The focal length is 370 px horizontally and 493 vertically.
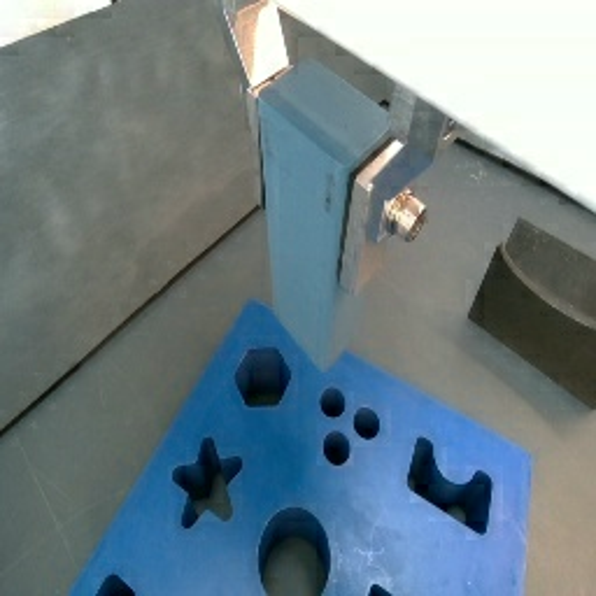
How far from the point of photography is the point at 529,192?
47.9cm

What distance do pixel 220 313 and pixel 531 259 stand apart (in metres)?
0.335

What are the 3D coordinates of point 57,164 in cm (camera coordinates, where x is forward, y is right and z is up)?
(33.2, -21.5, 9.4)

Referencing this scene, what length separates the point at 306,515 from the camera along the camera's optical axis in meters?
0.234

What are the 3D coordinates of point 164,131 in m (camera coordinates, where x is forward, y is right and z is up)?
(0.388, -0.136, 0.136)

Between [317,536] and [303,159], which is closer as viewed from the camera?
[303,159]

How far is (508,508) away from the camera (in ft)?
0.752

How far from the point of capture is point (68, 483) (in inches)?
11.30

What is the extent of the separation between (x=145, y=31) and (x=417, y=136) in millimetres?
379

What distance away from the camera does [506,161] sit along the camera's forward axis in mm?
501

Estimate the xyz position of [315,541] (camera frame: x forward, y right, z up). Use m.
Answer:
(0.250, 0.017, -0.125)

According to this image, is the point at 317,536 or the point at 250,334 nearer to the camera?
the point at 317,536

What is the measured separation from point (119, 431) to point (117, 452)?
0.047 feet

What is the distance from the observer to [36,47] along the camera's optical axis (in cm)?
32.5

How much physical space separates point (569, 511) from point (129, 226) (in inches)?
16.74

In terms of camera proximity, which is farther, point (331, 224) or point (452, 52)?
point (331, 224)

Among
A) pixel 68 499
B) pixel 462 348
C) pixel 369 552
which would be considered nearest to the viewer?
pixel 369 552

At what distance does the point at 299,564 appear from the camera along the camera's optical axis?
0.257 meters

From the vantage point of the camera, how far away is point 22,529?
10.62 inches

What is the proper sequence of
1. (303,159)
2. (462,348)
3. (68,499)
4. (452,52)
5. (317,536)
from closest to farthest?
(452,52)
(303,159)
(317,536)
(68,499)
(462,348)

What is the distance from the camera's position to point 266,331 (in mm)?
300

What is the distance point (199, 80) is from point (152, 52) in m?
0.052

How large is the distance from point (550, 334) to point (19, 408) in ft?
1.526
